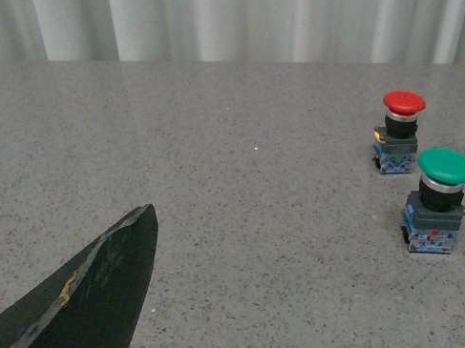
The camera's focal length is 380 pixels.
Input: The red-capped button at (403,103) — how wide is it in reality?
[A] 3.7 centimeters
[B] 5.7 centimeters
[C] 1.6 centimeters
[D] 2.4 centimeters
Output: A
